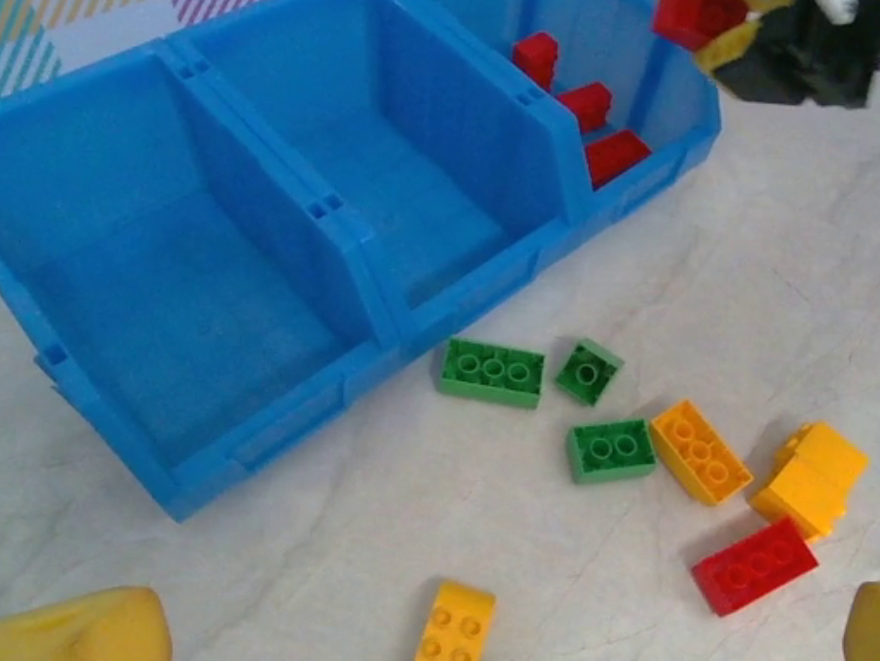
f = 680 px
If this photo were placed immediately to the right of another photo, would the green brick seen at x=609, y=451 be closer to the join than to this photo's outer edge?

no

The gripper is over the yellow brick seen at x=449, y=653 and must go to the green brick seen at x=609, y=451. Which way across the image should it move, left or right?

right

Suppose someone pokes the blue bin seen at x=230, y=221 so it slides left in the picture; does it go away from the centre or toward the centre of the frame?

away from the centre

